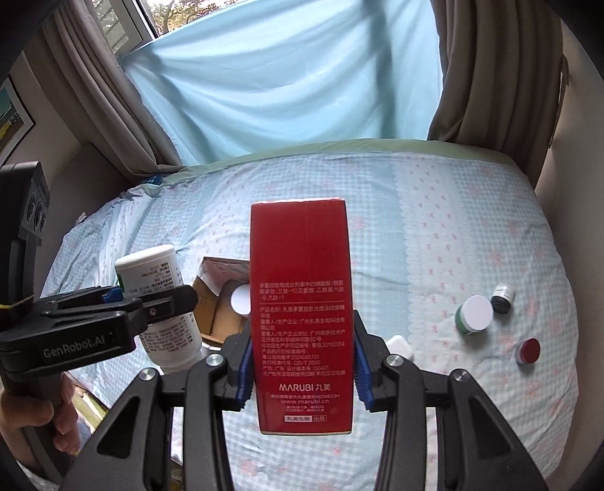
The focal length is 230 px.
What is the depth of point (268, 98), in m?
0.784
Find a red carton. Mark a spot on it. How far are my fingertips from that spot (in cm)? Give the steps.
Where the fingertips would meet: pixel (304, 322), depth ≈ 12.9 cm
Red carton: pixel (301, 289), depth ≈ 8.9 cm
Ahead = object depth - fingertip depth = 8.9 - 12.9 = -4.0 cm
Right of the fingertips ≈ -0.2 cm
Down from the fingertips ≈ -2.5 cm
Distance = √(ahead² + right² + down²) = √((-4.0)² + (-0.2)² + (-2.5)²) = 4.7 cm
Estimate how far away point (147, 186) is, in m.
0.848
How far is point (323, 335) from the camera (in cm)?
8.6
